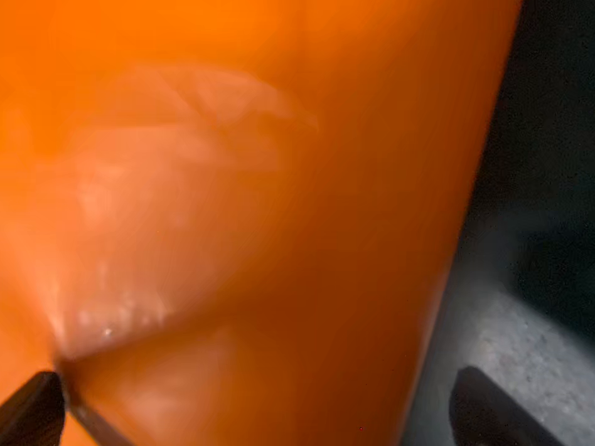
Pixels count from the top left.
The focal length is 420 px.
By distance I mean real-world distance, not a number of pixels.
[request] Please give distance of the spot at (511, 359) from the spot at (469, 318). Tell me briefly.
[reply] It's about 1.4 cm.
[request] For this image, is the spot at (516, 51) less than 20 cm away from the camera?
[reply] yep
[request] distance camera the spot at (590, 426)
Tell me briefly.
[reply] It's about 12.6 cm away.
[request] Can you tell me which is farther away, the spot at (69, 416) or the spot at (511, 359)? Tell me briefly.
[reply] The spot at (511, 359), it's more distant.
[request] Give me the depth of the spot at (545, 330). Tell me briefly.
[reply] 12.6 cm or so.
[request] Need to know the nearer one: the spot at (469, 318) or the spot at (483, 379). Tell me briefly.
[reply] Closer: the spot at (483, 379)
